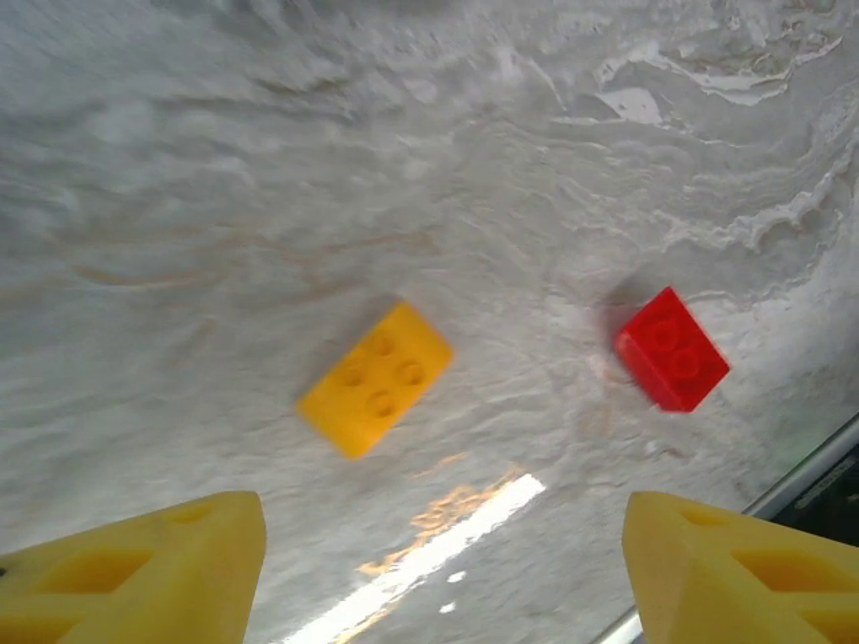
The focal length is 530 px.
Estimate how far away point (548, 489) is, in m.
0.23
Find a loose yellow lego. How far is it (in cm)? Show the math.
Position in the image: (376, 379)
Edges: (325, 434), (431, 327)
Size in pixels = √((431 − 325)² + (434 − 327)²) = 151 px
Physical size ≈ 5.9 cm
Depth = focal length × physical size / size in pixels = 530 × 5.9 / 151 = 20.7 cm
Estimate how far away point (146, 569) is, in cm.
6.4
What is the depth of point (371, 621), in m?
0.21
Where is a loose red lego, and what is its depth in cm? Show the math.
Position in the image: (671, 349)
Edges: (637, 312), (702, 399)
Size in pixels = √((702 − 637)² + (399 − 312)²) = 109 px
Physical size ≈ 4.8 cm
Depth = focal length × physical size / size in pixels = 530 × 4.8 / 109 = 23.3 cm
